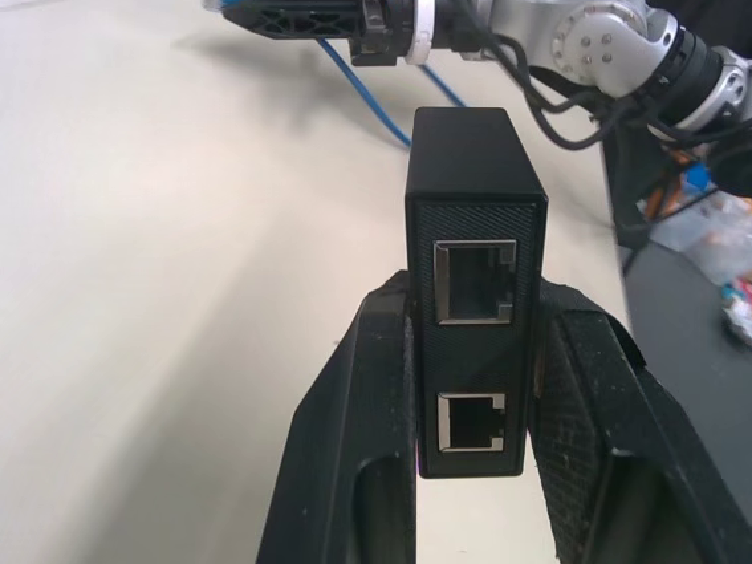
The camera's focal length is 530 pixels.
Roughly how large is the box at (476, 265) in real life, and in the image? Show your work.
True size: about 6.9 cm
Opposite edges: (476, 109), (476, 475)
Size in pixels = 475 - 109 = 366 px
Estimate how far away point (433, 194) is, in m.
0.07
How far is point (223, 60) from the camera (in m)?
0.33
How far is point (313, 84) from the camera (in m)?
0.35
